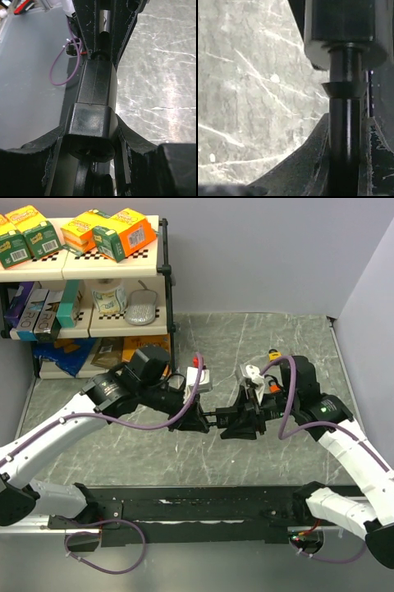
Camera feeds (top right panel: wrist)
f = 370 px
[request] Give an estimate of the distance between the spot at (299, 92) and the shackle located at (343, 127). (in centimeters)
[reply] 33.6 centimeters.
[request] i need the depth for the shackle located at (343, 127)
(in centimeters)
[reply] 9.7 centimeters.
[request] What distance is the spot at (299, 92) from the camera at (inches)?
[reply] 17.0 inches.
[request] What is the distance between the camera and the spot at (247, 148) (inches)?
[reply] 16.4 inches.
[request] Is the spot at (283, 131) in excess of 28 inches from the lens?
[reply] No.
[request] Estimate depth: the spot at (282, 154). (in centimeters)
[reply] 41.8 centimeters.
